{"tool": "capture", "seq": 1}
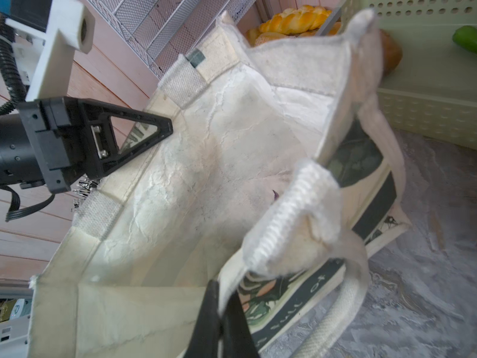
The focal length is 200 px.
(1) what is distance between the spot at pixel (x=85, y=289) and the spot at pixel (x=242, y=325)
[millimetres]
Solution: around 211mm
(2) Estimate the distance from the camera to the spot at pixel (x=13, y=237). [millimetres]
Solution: around 456mm
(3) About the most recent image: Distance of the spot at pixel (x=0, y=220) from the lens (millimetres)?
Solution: around 423mm
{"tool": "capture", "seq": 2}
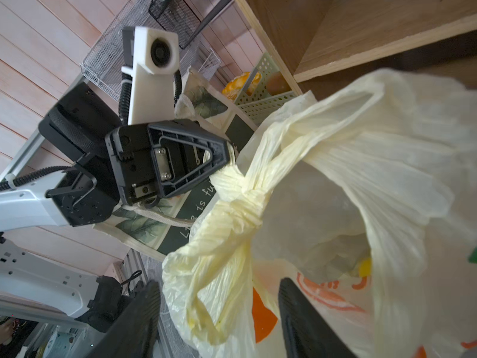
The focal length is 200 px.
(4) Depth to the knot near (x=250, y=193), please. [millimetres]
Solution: around 112mm
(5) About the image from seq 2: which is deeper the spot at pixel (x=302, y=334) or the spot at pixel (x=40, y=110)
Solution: the spot at pixel (x=40, y=110)
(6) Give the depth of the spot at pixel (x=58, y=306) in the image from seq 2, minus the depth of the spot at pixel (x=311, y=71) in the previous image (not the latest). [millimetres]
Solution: 235mm
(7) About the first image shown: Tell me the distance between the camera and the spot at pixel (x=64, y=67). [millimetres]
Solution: around 157mm
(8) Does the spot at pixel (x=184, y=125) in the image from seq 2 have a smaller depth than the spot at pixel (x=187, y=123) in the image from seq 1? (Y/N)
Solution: Y
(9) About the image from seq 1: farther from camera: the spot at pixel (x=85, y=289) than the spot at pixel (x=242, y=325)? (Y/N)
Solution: Y
